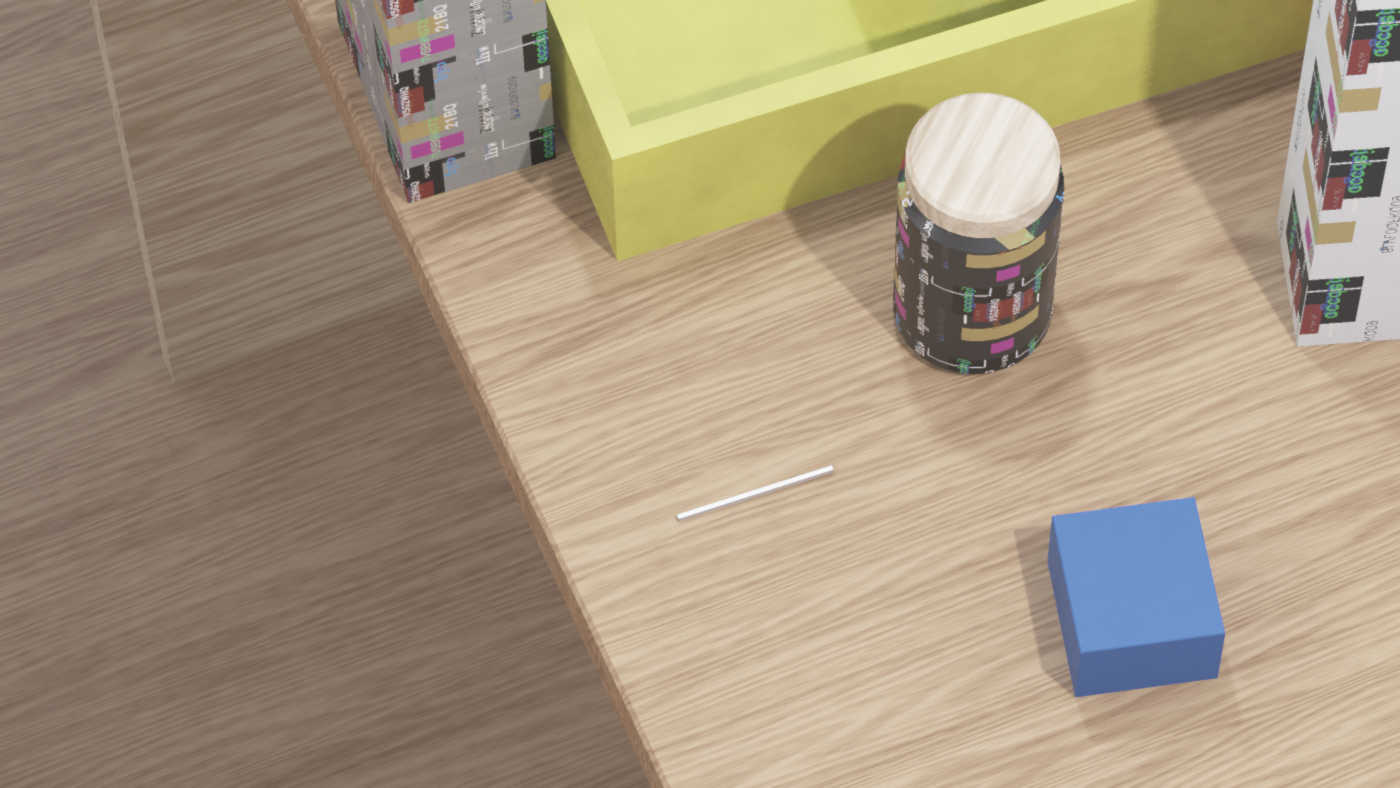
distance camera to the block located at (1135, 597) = 1.88 m
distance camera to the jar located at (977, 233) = 1.88 m
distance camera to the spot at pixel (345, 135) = 2.92 m
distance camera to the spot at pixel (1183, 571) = 1.88 m
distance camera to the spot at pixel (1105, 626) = 1.87 m
